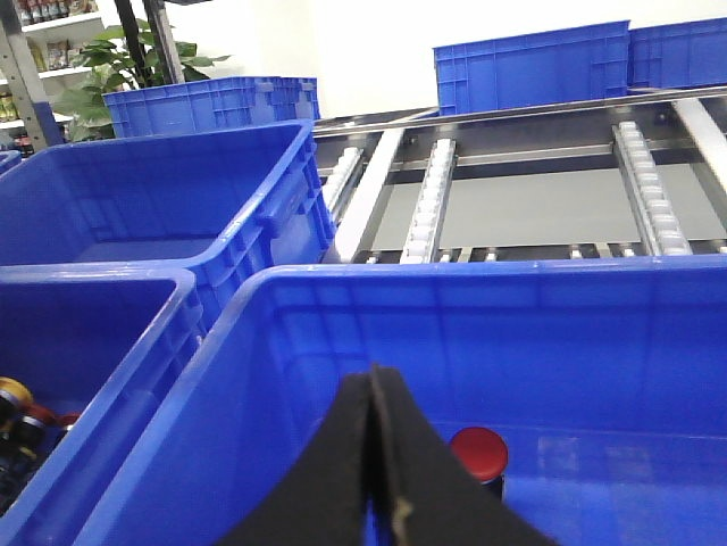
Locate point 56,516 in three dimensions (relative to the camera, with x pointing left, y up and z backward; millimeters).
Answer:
(161, -136, -298)

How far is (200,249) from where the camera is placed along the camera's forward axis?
81.3 centimetres

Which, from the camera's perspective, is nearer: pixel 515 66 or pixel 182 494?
pixel 182 494

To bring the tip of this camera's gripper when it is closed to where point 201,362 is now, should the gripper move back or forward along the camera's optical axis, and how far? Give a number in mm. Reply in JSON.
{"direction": "forward", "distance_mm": 242}

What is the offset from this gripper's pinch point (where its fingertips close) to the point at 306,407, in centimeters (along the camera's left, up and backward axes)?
(5.0, -9.6, -37.0)

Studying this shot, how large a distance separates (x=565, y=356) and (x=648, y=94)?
0.73 meters

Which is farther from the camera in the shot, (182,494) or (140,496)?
(182,494)

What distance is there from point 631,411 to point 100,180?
75.0 centimetres

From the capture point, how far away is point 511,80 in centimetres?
131.5

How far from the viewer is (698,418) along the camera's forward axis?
412mm

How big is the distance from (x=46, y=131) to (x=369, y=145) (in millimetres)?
906

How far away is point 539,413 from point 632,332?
4.18 inches

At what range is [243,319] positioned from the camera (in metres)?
0.40

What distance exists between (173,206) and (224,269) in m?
0.38

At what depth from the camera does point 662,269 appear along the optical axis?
351 mm

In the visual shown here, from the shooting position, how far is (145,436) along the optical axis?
1.034 ft

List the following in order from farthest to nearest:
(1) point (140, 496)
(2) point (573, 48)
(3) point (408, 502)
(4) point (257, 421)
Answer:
(2) point (573, 48) → (4) point (257, 421) → (1) point (140, 496) → (3) point (408, 502)

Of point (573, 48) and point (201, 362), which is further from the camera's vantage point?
point (573, 48)

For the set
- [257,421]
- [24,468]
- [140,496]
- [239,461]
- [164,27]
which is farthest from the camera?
[164,27]

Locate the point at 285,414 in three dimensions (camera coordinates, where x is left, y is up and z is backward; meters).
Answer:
(0.061, -0.126, -0.459)

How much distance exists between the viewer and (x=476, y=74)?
4.356 feet

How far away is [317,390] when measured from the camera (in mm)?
486

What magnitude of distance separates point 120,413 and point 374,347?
0.19m

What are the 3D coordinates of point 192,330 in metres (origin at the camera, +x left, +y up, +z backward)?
(0.132, -0.055, -0.443)

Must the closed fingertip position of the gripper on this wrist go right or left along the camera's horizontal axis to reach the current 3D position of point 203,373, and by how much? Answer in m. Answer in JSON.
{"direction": "left", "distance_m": 0.101}

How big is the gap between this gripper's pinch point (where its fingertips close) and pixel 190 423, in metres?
0.25

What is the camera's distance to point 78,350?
1.751 ft
